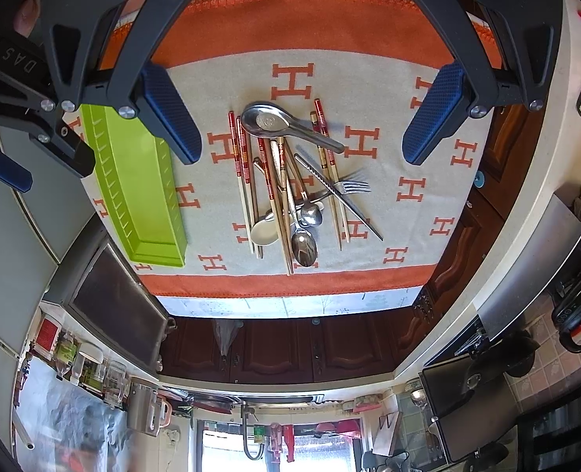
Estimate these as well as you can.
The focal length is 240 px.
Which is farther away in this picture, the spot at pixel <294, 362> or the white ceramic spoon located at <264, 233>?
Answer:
The spot at pixel <294, 362>.
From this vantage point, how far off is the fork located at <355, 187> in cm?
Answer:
Approx. 32.3 centimetres.
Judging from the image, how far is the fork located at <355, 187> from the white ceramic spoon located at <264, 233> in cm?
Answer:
Approx. 15.3 centimetres.
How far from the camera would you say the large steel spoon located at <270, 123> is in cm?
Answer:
Approx. 26.9 centimetres.
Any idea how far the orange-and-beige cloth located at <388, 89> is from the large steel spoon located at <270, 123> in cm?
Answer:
Approx. 15.1 centimetres.
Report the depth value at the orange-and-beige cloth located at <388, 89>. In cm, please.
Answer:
Approx. 23.5 centimetres.
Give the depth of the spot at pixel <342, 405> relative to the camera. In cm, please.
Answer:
Approx. 114.9 centimetres.
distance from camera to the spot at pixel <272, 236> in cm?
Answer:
Approx. 37.6 centimetres.
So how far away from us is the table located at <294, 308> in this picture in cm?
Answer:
Approx. 55.4 centimetres.
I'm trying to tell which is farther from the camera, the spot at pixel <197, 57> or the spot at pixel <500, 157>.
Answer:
The spot at pixel <500, 157>.
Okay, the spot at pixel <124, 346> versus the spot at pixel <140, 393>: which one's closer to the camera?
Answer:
The spot at pixel <124, 346>.
